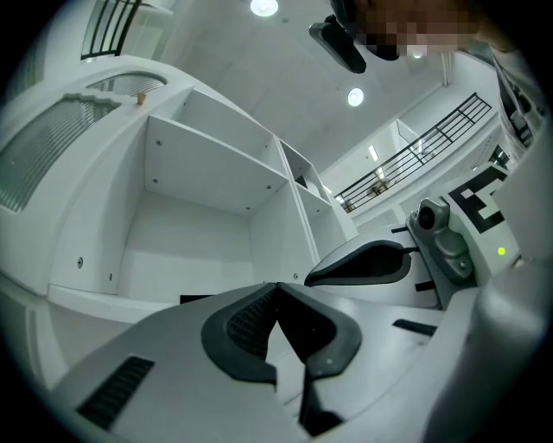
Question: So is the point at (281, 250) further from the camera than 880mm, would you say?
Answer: No.

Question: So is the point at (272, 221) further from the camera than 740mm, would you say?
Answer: No.

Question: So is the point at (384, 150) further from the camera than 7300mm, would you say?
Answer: No.

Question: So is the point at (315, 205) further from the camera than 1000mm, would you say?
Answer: No.

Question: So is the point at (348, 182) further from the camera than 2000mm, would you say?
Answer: Yes.

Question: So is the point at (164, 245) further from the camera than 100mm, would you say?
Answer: Yes.

